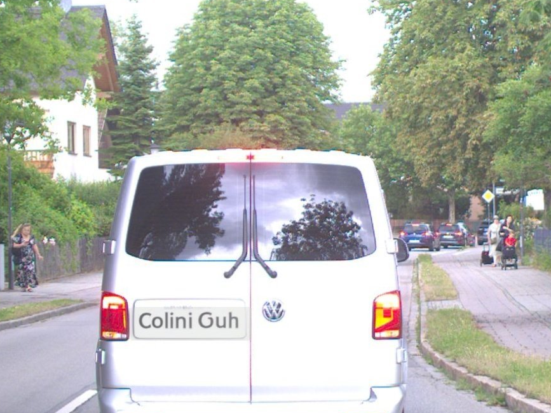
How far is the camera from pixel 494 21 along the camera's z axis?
71.9 metres

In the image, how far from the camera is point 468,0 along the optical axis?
73.5m

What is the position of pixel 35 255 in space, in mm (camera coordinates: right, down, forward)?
(-5498, 1124, 50256)

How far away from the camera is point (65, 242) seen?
57.3 m

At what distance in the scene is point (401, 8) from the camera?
3067 inches

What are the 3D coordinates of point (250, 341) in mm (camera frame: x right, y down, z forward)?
(-145, 763, 12403)

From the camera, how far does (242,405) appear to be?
12285 millimetres

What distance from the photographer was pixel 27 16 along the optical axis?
4013 centimetres

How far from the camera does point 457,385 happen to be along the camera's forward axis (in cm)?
2047

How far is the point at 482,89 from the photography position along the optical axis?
72034mm

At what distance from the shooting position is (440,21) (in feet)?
241
